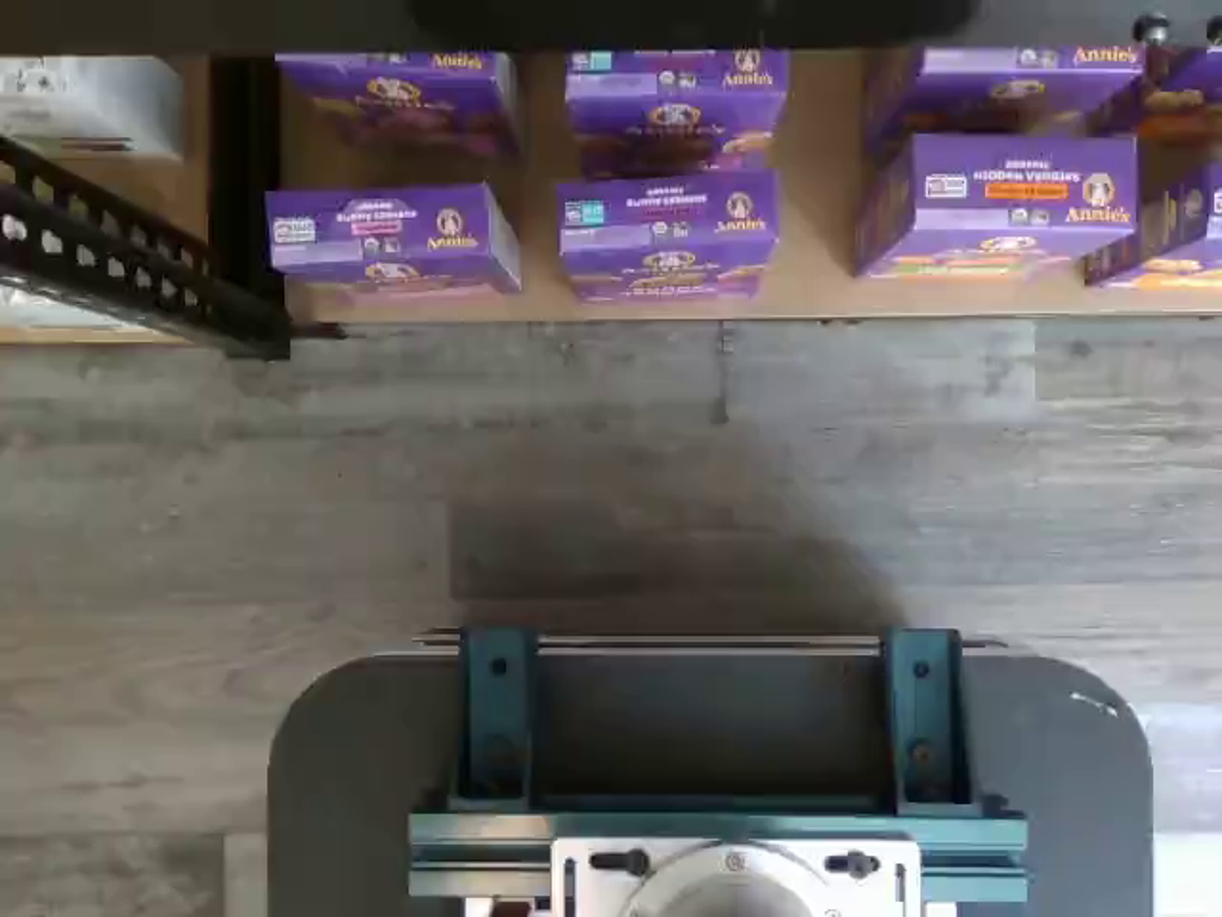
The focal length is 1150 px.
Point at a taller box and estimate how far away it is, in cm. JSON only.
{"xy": [652, 113], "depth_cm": 75.6}
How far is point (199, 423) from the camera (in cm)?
101.3
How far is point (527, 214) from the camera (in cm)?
92.9
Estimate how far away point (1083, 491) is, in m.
0.989
